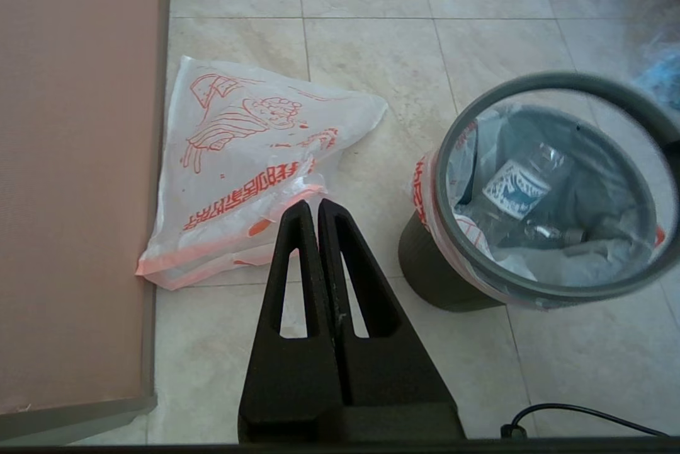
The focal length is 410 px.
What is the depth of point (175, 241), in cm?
53.7
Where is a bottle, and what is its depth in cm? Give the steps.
Position in the image: (536, 169)
Edge pixels: (498, 170), (534, 207)
Size in the image = √((534 - 498)² + (207 - 170)²) = 52 px
Real size ≈ 6.5 cm
Distance from the camera = focal length · real size / size in the image = 410 · 6.5 / 52 = 51.2 cm
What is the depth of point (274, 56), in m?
0.901
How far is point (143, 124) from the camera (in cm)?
63.2
